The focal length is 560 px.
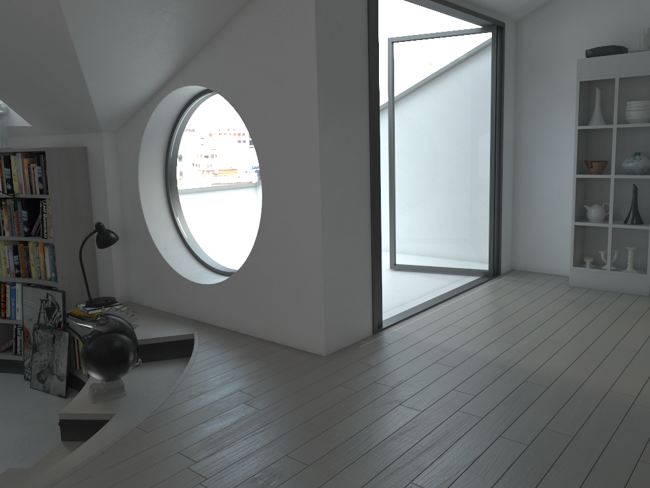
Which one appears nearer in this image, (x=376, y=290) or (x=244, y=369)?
(x=244, y=369)

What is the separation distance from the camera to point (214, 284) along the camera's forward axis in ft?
13.7

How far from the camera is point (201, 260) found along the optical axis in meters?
4.66

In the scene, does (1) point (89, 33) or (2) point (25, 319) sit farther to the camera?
(2) point (25, 319)

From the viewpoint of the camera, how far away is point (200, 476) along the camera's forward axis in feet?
7.45

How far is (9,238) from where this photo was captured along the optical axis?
500cm

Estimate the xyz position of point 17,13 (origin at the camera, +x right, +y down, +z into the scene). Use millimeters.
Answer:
(-1761, -1225, 3222)

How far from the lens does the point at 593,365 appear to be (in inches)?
129

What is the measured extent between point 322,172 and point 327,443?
157 centimetres

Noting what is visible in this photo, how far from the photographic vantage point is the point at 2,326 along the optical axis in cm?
534

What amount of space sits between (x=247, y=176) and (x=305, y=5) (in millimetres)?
29740

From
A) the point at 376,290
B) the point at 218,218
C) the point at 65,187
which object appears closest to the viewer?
the point at 376,290

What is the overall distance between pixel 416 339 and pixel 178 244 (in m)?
2.16

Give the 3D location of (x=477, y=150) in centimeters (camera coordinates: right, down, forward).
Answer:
(714, -358, 2643)

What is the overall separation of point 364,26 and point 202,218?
19548 mm

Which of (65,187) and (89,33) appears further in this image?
(65,187)

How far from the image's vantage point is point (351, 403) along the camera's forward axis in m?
2.87

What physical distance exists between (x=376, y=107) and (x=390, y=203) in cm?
211

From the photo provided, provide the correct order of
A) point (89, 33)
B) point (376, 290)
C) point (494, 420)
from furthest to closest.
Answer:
point (376, 290) > point (89, 33) > point (494, 420)

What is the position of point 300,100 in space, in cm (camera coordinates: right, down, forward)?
(-15, -77, 340)

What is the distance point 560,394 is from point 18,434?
367 cm

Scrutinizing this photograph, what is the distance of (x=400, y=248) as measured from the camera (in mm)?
27172

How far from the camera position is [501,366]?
3.30 m
